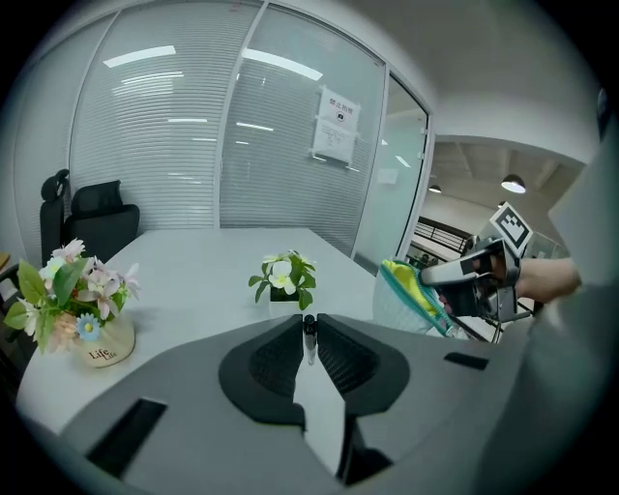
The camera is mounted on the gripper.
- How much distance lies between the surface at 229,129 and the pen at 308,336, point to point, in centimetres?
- Estimated: 94.1 centimetres.
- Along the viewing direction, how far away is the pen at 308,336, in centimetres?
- That's 10.7 centimetres.
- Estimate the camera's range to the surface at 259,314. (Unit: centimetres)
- I'd say 29.9 centimetres.
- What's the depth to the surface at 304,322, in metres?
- Its depth is about 0.109 metres.
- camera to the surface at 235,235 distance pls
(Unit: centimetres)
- Estimated at 69.7 centimetres.
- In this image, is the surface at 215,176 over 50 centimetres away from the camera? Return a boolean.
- true
